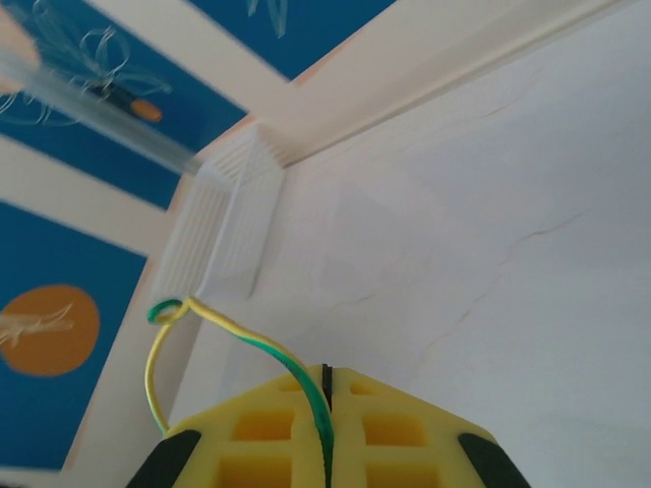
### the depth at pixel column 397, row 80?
Around 57.1 cm.

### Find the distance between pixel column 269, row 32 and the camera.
About 54.5 cm from the camera.

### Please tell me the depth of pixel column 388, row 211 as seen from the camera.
It's about 51.7 cm away.

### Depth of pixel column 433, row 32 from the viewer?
Its depth is about 48.6 cm.

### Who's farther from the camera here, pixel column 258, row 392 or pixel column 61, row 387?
Pixel column 61, row 387 is the farther one.

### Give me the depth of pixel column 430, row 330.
39.4 cm or so.

